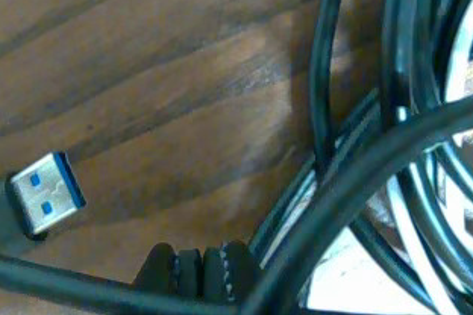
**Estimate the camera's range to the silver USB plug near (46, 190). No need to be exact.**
11 centimeters.

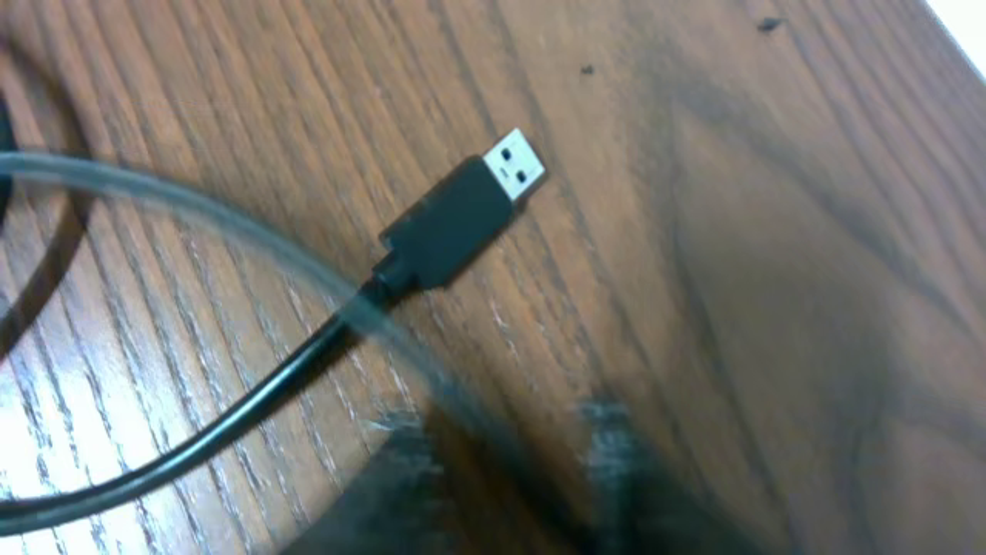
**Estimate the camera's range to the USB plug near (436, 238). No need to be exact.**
11 centimeters.

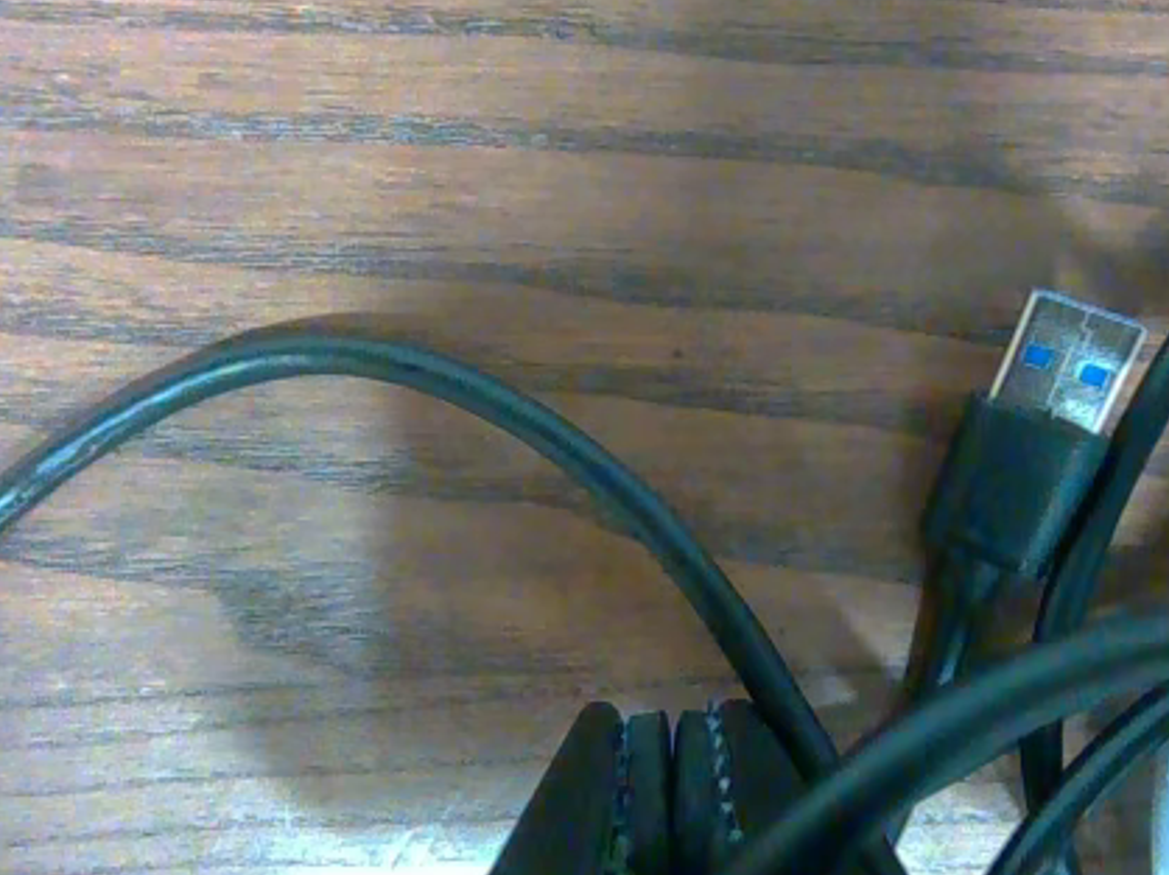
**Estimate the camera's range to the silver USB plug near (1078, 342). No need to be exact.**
10 centimeters.

